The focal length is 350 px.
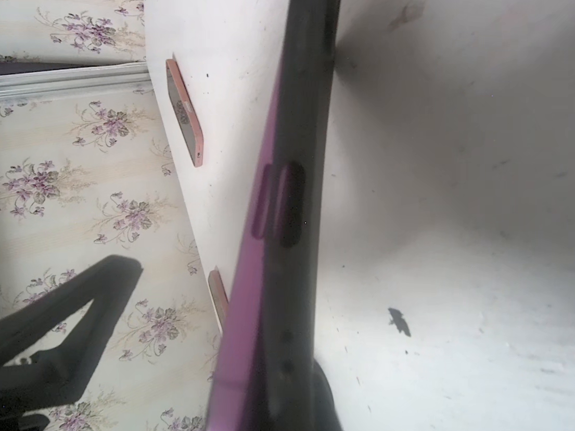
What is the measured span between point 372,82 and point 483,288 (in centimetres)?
8.7

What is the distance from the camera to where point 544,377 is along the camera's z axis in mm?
113

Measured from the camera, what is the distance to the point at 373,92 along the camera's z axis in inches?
5.84

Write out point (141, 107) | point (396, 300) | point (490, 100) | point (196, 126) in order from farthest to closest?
point (141, 107), point (196, 126), point (396, 300), point (490, 100)

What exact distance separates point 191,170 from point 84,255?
13.30 inches

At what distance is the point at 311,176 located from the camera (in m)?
0.080

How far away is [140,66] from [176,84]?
44.0 cm

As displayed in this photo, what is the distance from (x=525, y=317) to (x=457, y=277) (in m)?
0.025

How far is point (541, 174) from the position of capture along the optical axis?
97mm

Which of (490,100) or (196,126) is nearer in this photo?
(490,100)

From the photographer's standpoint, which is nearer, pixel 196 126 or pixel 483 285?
pixel 483 285

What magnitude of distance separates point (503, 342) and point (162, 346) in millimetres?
753

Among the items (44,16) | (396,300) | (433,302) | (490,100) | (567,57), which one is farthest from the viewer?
(44,16)

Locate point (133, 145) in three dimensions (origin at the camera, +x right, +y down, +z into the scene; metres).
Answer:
(-0.366, -0.159, 0.834)

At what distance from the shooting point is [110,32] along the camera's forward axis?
745mm

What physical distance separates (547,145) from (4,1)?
0.878 meters

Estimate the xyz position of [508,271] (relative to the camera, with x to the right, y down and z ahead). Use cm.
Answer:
(7.2, 1.7, 11.4)

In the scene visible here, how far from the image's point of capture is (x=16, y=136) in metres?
0.758

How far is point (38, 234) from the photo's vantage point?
2.415 ft

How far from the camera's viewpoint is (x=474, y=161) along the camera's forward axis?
0.375ft

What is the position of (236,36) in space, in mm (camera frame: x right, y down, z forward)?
(-40, -136, 274)

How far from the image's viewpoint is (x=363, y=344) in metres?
0.212
